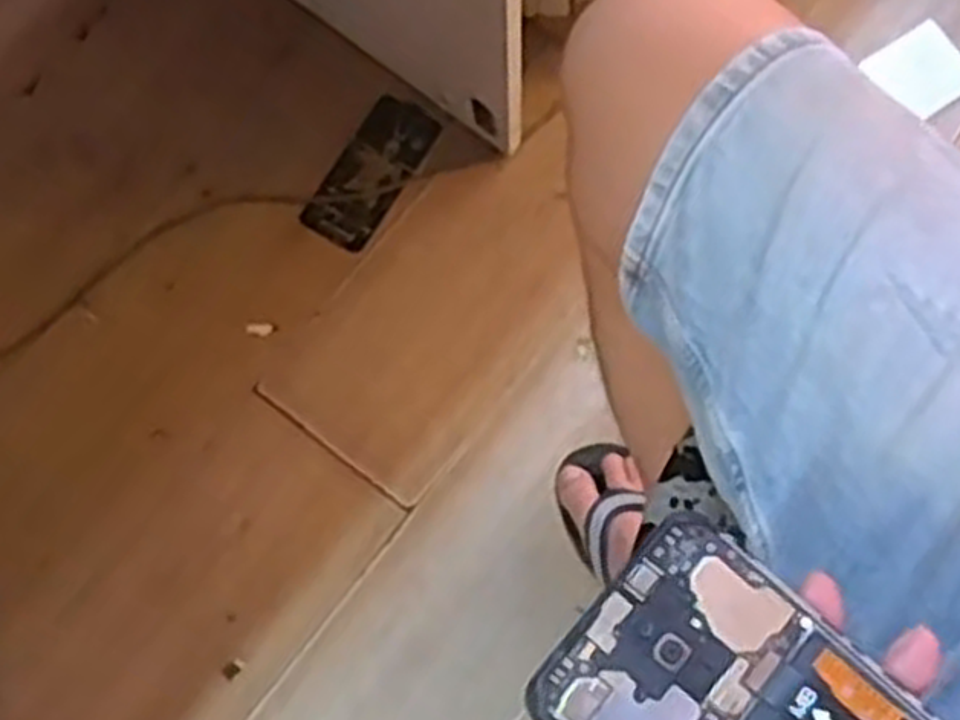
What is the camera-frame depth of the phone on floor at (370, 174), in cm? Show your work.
Edge pixels: (418, 103), (326, 239)
Real size across the line of sight ~ 16.1 cm
Size in pixels = sqrt((418 - 326)**2 + (239 - 103)**2) = 164 px
Focal length ~ 1160 px
Depth = focal length * real size / size in pixels = 1160 * 16.1 / 164 = 113.9 cm
